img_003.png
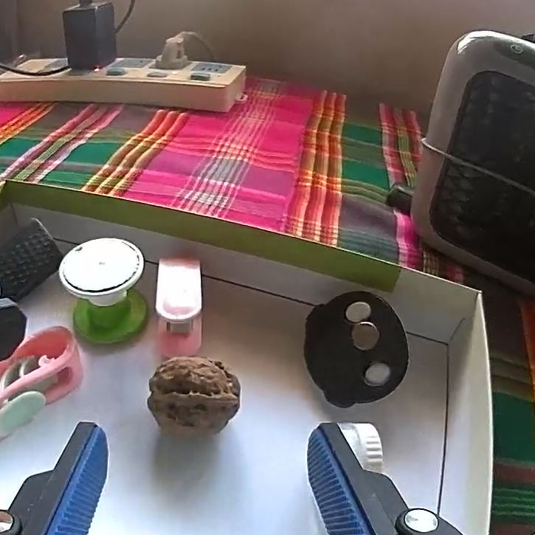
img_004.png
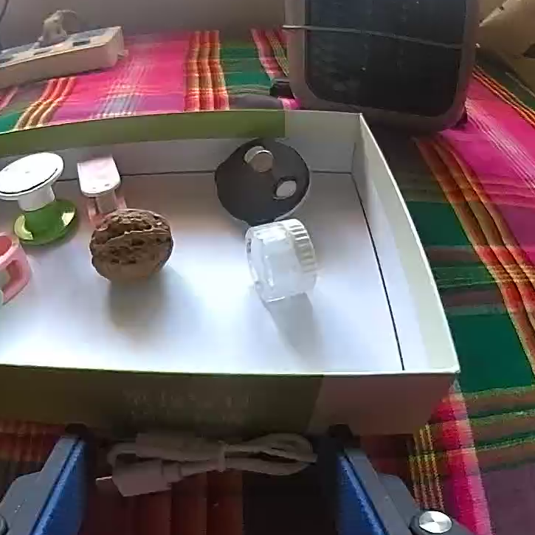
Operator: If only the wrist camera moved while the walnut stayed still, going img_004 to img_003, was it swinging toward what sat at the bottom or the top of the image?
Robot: the top
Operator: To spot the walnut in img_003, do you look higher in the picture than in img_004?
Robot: no
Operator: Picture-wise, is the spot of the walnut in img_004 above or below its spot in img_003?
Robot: above
